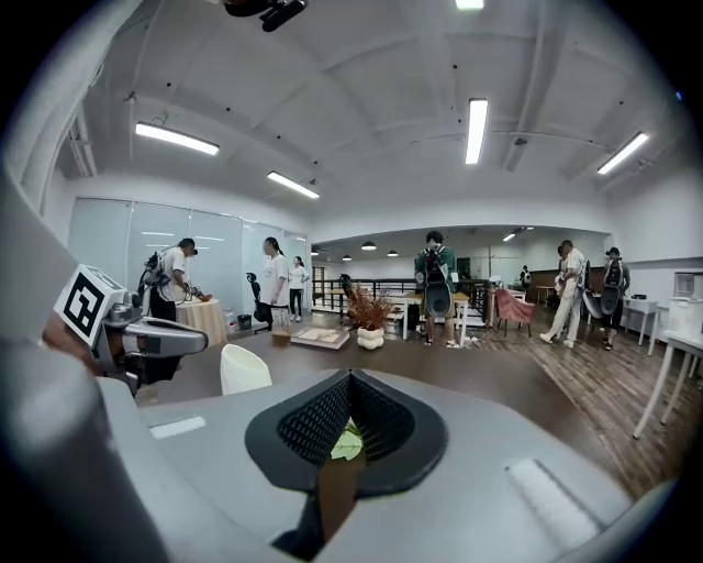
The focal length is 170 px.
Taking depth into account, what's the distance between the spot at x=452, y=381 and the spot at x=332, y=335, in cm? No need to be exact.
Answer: 50
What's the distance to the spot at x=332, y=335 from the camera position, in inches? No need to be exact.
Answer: 29
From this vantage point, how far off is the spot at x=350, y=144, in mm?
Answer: 2761
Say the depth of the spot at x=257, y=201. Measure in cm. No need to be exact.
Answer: 345
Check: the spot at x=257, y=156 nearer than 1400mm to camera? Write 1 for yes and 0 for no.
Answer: 0
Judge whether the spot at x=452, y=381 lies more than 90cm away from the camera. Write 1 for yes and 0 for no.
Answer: 0
